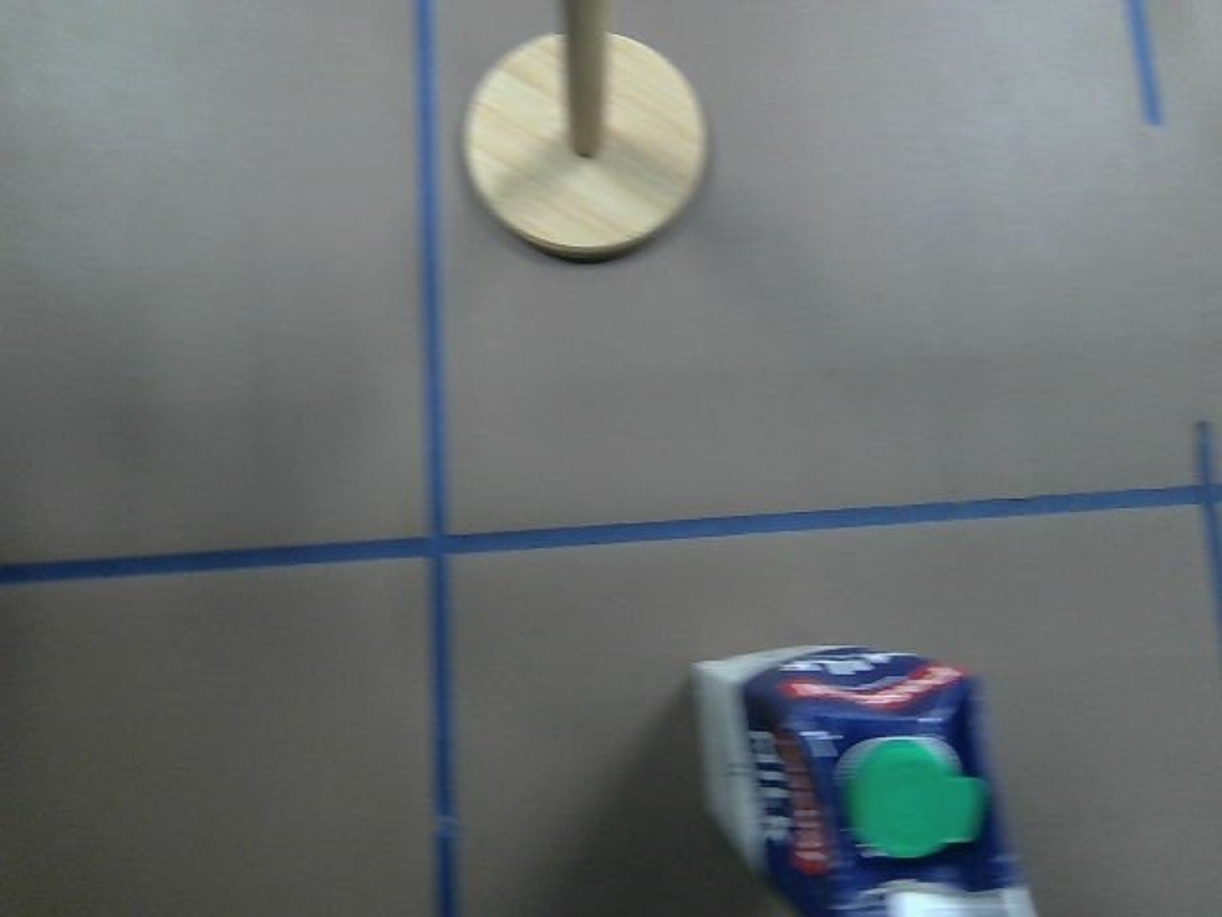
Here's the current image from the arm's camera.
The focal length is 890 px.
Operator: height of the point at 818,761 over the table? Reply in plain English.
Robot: The point at 818,761 is 18.1 cm above the table.
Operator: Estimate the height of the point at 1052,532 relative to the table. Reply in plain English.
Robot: The point at 1052,532 is 0.0 cm above the table.
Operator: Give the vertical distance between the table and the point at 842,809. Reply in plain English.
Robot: Relative to the table, the height of the point at 842,809 is 18.2 cm.
